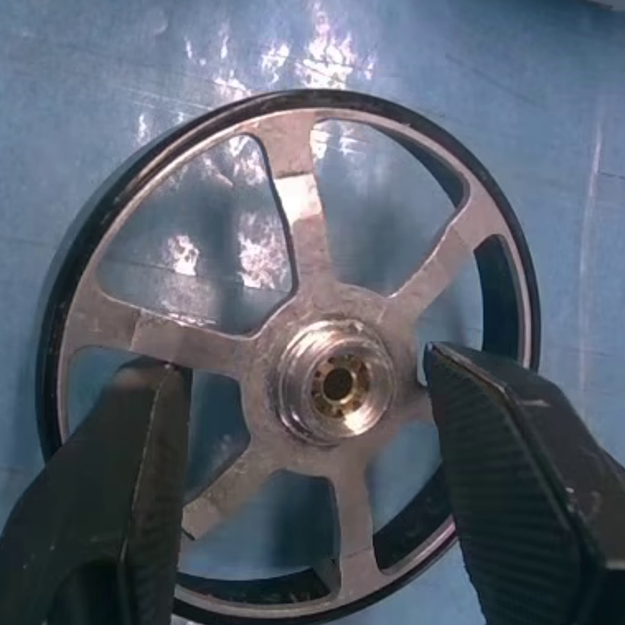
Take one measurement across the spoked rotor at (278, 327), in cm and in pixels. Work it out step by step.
Actual span ≈ 8.6 cm
Edges: (136, 158), (453, 535)
Apparent span = sqrt((453 - 136)^2 + (535 - 158)^2) = 493 px
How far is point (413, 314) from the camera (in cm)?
10.7
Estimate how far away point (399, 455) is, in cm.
12.1
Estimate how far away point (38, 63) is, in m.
0.12
